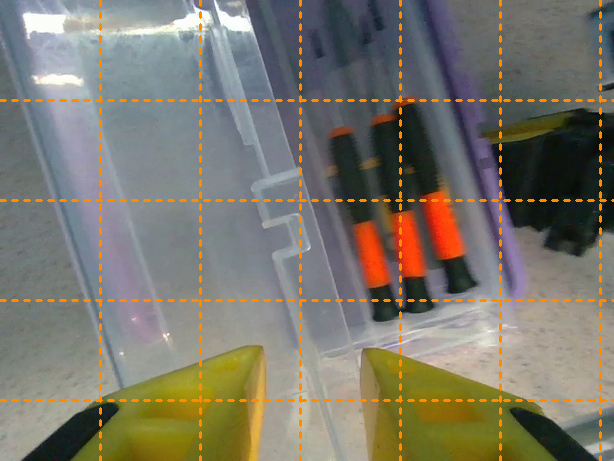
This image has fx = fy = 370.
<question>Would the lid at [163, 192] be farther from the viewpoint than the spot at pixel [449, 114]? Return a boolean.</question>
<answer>true</answer>
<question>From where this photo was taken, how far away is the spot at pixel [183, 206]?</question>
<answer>about 0.297 meters</answer>
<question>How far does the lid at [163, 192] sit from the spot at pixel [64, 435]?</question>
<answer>about 0.260 meters</answer>
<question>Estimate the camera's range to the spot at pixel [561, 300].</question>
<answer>about 0.307 meters</answer>
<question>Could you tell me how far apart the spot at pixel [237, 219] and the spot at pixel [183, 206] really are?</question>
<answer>about 0.044 meters</answer>
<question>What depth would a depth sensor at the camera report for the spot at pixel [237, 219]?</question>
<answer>about 0.297 meters</answer>
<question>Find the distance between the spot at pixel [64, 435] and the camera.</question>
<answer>about 0.056 meters</answer>
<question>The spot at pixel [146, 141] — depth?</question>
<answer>about 0.293 meters</answer>
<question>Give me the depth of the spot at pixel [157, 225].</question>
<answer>about 0.299 meters</answer>
